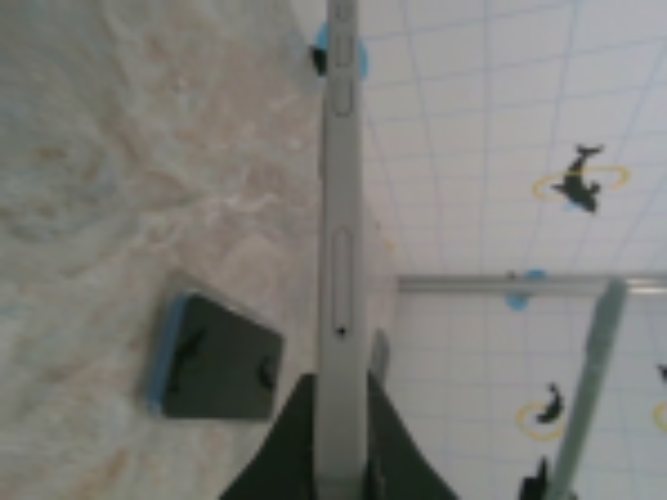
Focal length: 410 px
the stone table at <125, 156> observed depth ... 21.1 centimeters.
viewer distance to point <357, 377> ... 7.2 centimeters.
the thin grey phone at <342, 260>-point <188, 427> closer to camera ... The thin grey phone at <342, 260>.
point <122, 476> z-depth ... 20.4 centimeters.
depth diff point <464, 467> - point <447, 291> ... -17.0 centimeters.
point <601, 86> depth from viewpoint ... 47.4 centimeters.
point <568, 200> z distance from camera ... 67.3 centimeters.
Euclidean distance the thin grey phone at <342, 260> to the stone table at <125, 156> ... 17.7 centimeters.
